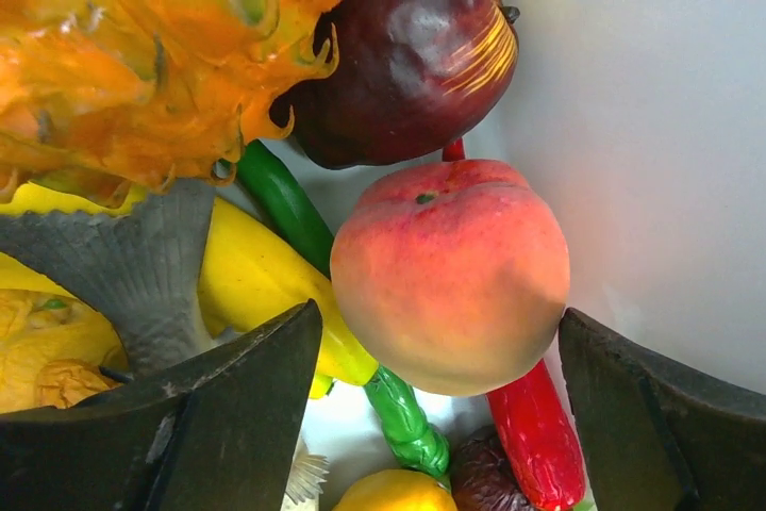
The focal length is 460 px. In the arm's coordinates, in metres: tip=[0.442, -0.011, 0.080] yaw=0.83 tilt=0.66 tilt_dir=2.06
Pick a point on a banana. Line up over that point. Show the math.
Banana: pixel (257, 277)
Spot straight below the gripper: (436, 317)
Gap right in the image ≈ -0.055 m
Gap up in the image ≈ 0.015 m
Image right, in the arm's axes = (cos(yaw), sin(yaw)) = (cos(0.83), sin(0.83)) = (0.675, 0.738)
Image up, in the arm's axes = (-sin(yaw), cos(yaw)) = (-0.738, 0.675)
Move = gap right × image right + gap up × image up = -0.055 × (0.675, 0.738) + 0.015 × (-0.738, 0.675) = (-0.048, -0.030) m
Goal = tip + move = (0.442, -0.011) + (-0.048, -0.030) = (0.394, -0.041) m
Distance to move = √((-0.048)² + (-0.030)²) = 0.057 m
Lined up to begin with (within 0.02 m)? 0.057 ≥ 0.02, so no
